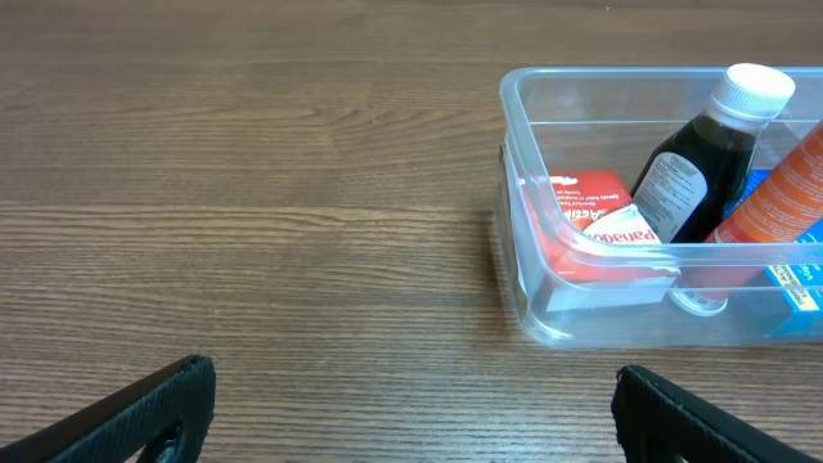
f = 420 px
The end effector reaches the dark bottle located at (696, 171) with its fingertips after moving 15.5 centimetres right, 0.3 centimetres up and 14.8 centimetres forward.
